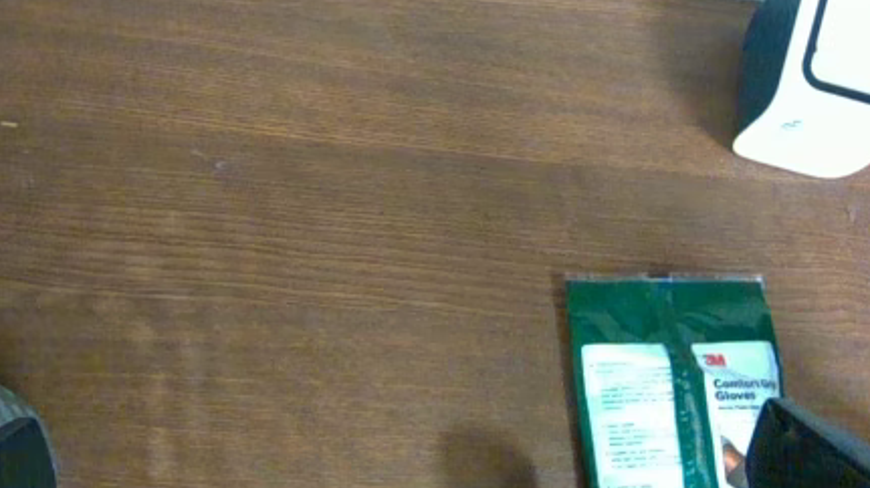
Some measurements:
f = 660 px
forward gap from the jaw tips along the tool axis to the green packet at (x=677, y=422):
22.2 cm
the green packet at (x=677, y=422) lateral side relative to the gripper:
right
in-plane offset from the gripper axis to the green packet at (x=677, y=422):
17.2 cm right / 20.3 cm down
